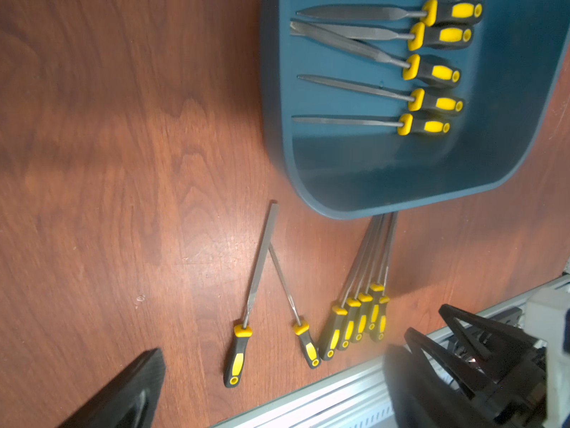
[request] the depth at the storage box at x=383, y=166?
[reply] Its depth is about 23.6 centimetres.
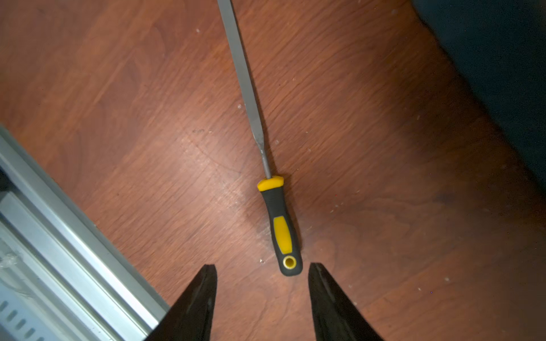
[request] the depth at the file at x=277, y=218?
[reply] Its depth is about 12.5 centimetres.
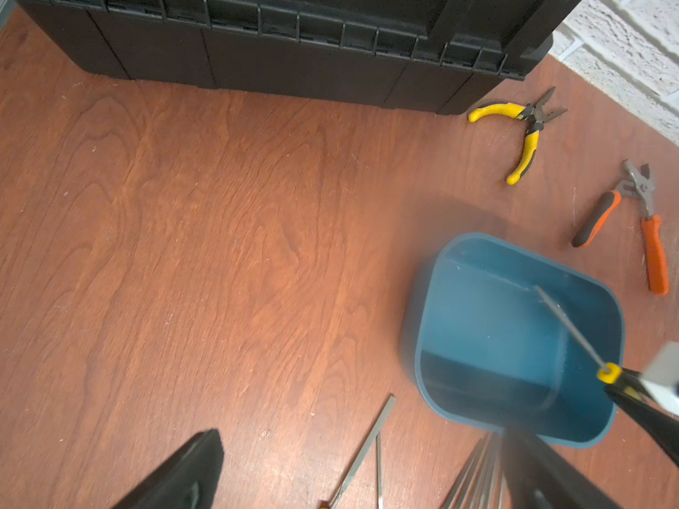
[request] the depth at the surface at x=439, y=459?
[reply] Its depth is about 31.7 centimetres.
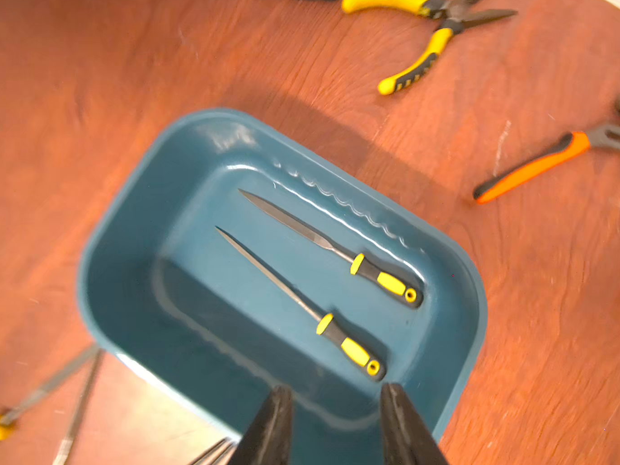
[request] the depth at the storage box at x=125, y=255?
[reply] Its depth is about 23.4 centimetres.
